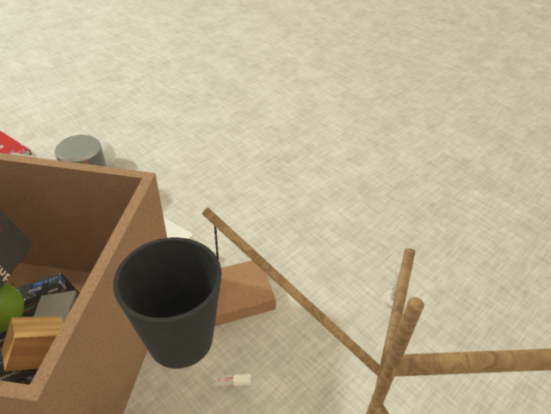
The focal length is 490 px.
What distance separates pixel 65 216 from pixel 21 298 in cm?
13.3

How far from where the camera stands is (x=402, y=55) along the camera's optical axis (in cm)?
136.6

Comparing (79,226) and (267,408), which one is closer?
(267,408)

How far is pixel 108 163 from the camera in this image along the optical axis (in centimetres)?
94.8

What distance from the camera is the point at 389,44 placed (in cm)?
141.4

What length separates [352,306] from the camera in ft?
2.476

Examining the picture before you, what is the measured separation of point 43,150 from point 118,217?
428 mm

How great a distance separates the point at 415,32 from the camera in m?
1.481

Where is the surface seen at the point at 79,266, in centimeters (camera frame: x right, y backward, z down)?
(-30.5, -77.7, 9.2)

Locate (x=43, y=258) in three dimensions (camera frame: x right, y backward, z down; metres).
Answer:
(-0.360, -0.777, 0.080)

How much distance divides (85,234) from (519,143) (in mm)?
924

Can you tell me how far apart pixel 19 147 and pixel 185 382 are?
0.615m

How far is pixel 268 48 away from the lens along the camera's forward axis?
1.362 meters

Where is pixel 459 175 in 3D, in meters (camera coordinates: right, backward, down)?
(0.382, -0.993, -0.065)

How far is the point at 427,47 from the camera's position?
1.408 meters

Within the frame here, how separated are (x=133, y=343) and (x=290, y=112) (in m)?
0.675

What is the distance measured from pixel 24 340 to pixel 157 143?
581 mm

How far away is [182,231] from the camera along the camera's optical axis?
0.793m

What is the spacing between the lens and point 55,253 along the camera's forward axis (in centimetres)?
76.3
